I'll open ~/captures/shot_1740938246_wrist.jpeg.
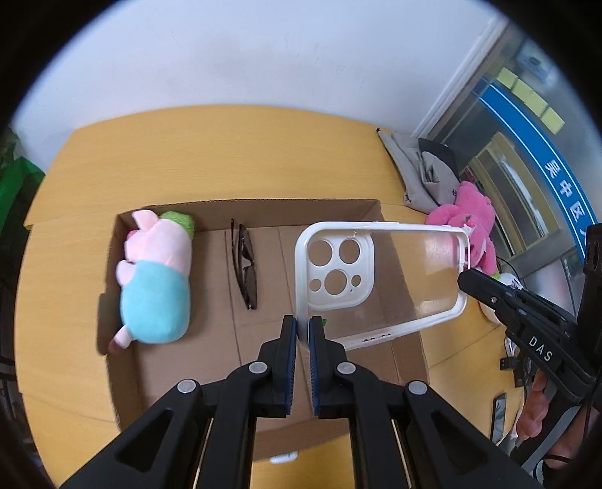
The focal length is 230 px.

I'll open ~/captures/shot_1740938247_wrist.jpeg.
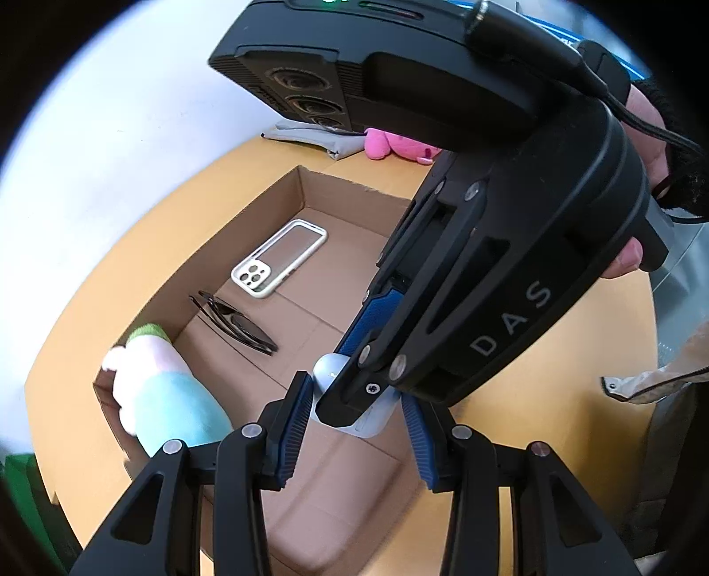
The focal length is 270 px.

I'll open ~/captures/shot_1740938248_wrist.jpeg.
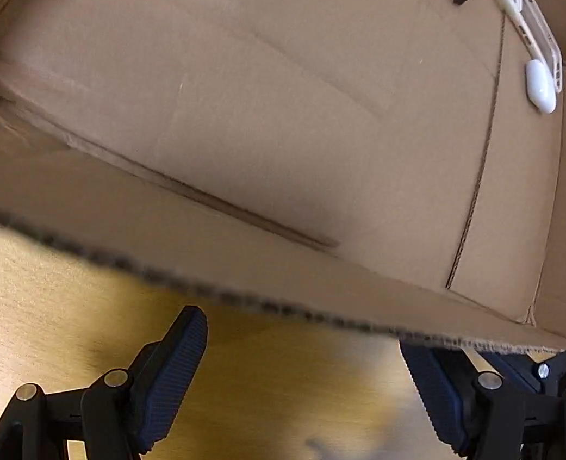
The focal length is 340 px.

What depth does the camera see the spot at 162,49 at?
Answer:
roughly 11.3 cm
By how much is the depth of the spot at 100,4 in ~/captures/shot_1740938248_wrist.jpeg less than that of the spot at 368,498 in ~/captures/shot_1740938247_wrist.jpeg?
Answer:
13.6 cm
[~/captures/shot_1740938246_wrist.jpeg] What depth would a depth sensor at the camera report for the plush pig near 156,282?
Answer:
roughly 22.8 cm
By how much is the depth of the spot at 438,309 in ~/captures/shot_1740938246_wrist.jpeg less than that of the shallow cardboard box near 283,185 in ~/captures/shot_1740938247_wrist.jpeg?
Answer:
21.8 cm
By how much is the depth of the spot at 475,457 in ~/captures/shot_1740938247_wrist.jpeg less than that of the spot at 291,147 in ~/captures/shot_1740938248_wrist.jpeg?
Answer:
8.1 cm
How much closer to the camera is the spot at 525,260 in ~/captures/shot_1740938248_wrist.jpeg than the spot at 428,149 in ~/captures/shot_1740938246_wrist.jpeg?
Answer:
41.5 cm
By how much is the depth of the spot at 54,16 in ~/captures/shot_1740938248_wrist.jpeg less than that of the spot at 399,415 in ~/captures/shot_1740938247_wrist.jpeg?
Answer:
19.0 cm
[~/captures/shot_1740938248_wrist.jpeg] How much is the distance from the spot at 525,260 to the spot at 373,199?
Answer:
roughly 21.3 cm
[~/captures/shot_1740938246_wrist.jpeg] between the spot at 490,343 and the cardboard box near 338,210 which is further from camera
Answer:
the spot at 490,343
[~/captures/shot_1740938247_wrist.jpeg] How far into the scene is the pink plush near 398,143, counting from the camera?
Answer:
roughly 51.6 cm
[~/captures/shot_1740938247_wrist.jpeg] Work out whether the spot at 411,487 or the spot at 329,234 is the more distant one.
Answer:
the spot at 329,234
